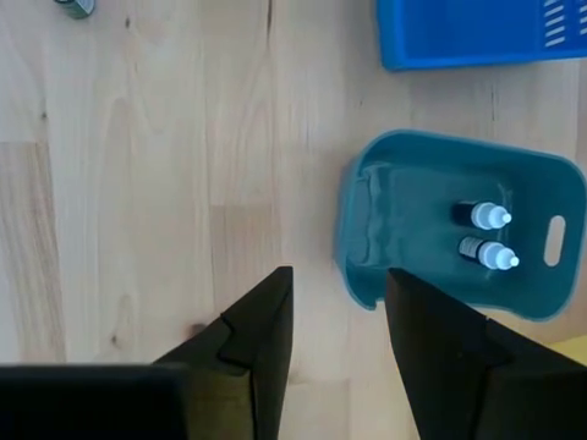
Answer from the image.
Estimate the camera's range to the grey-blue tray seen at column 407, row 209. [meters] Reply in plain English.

From where the picture was taken, the grey-blue tray seen at column 407, row 209 is about 0.283 meters away.

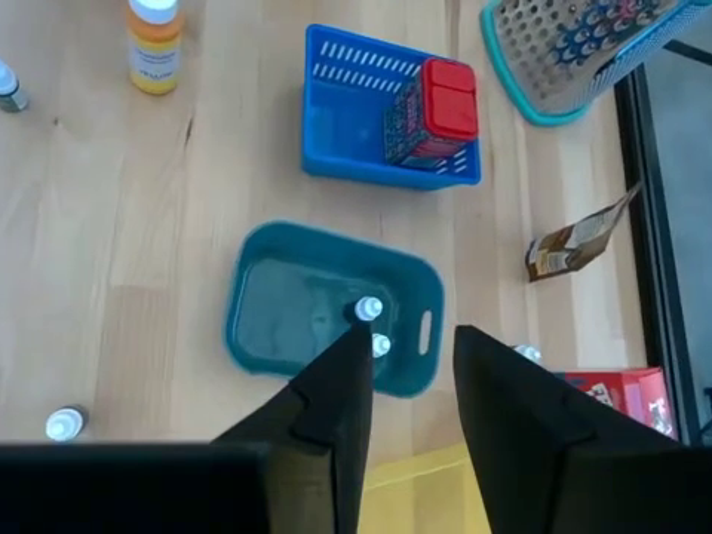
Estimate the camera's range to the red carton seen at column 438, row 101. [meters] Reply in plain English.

From where the picture was taken, the red carton seen at column 438, row 101 is about 0.368 meters away.

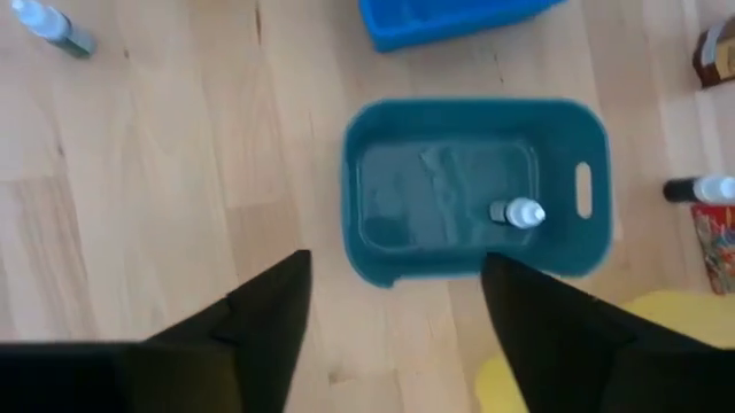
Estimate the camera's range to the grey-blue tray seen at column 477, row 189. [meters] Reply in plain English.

From where the picture was taken, the grey-blue tray seen at column 477, row 189 is about 0.266 meters away.

